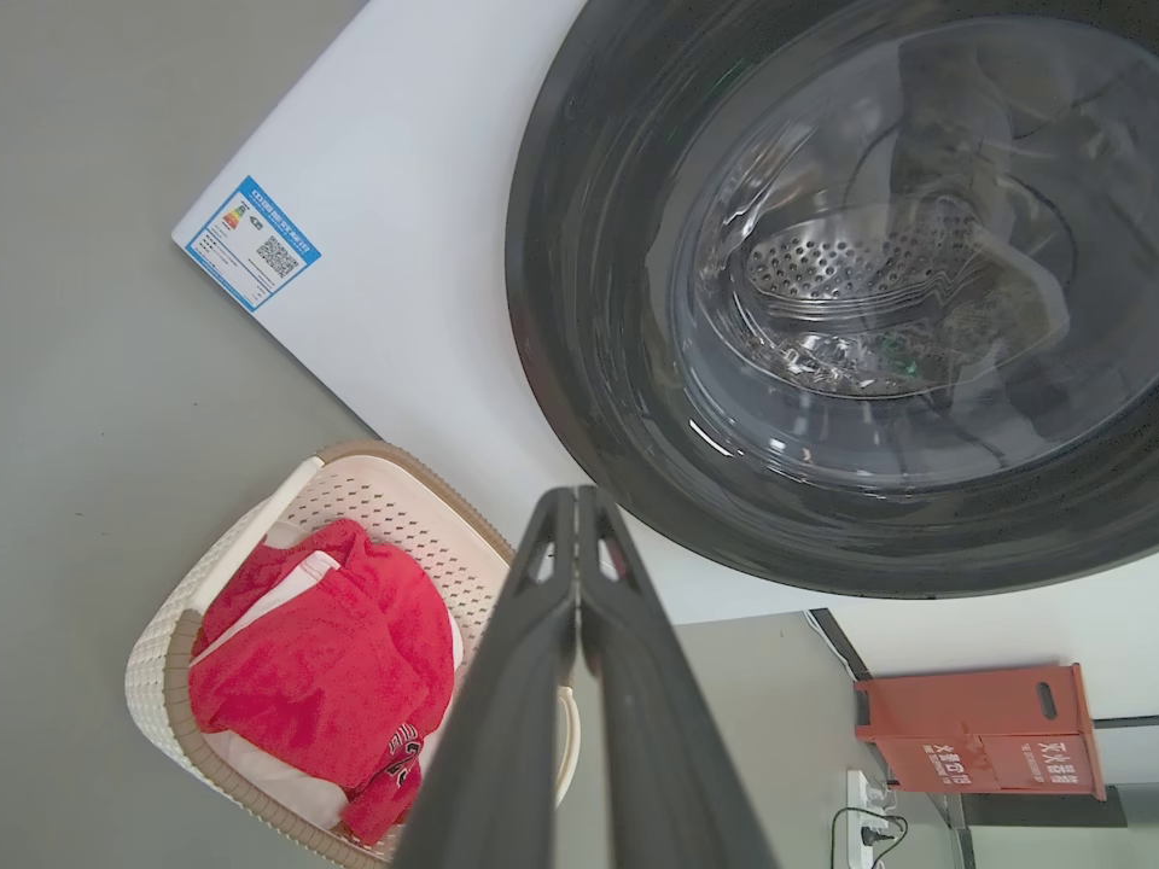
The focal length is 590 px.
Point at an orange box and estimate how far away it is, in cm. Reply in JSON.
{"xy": [976, 732], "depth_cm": 120.6}
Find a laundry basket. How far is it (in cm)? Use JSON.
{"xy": [363, 480], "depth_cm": 44.5}
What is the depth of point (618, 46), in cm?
27.3
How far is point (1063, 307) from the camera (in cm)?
35.1
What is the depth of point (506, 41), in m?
0.304
